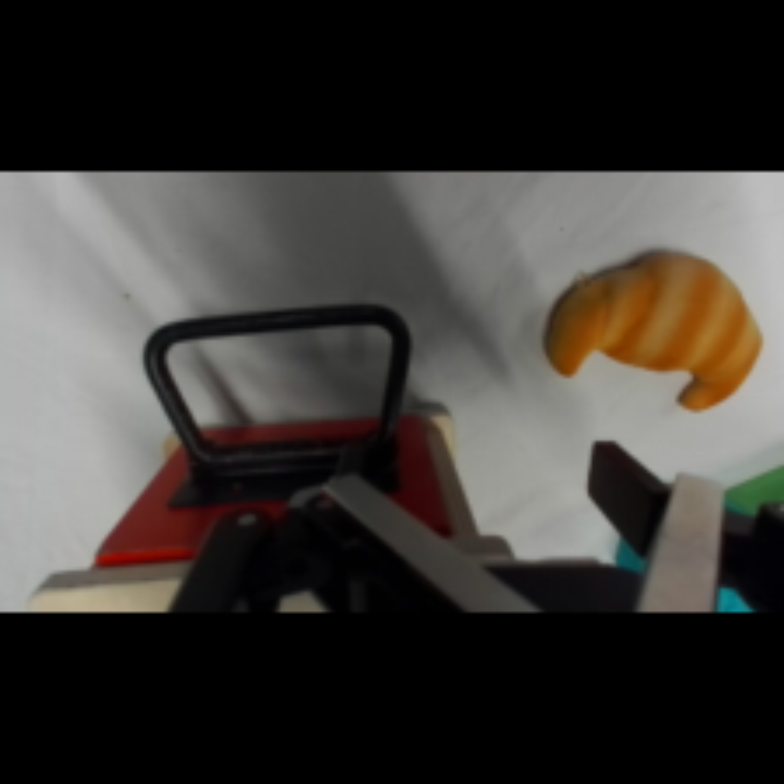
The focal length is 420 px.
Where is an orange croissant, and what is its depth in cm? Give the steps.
Pixel: (666, 313)
Endpoints: (564, 299), (757, 350)
Size in the image = √((757 - 564)² + (350 - 299)²) = 200 px
Real size ≈ 10.2 cm
Depth = focal length × real size / size in the image = 420 × 10.2 / 200 = 21.4 cm
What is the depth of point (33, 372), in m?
0.211
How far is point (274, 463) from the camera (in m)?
0.183
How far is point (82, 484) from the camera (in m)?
0.237
